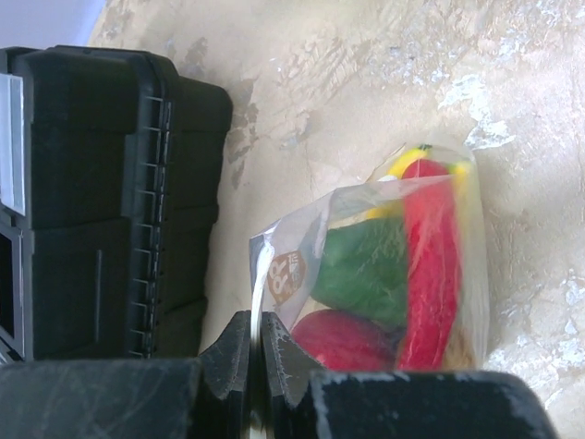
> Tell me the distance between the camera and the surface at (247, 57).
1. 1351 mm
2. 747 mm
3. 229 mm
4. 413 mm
4.
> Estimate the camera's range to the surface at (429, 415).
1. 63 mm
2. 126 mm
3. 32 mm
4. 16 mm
3.
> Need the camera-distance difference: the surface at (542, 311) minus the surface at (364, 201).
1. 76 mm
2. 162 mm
1.
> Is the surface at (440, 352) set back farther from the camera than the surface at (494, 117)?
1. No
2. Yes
1.
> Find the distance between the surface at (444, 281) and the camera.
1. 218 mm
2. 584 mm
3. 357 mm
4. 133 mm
1.
